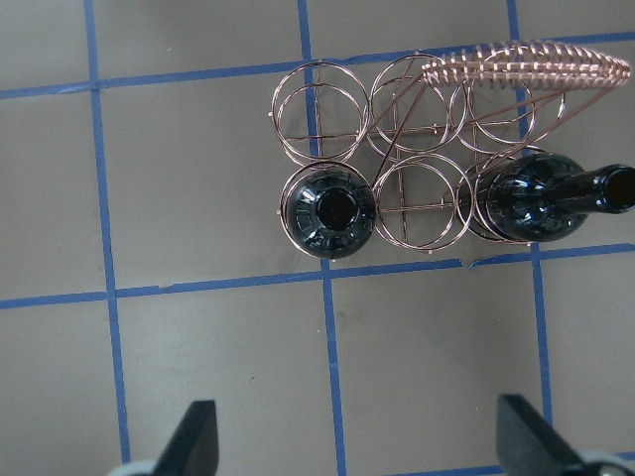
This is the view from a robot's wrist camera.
How far into the scene is the bottle located at x=537, y=197, counting from the camera? I need it in inches. Answer in JSON.
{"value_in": 13.6}
in the cam frame, jaws up or down toward the bottle located at x=537, y=197
Answer in JSON.
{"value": "up"}
How far do I need to slide sideways to line up with the bottle located at x=537, y=197? I need it in inches. Answer in JSON. Use signs: + is left.
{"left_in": -5.9}
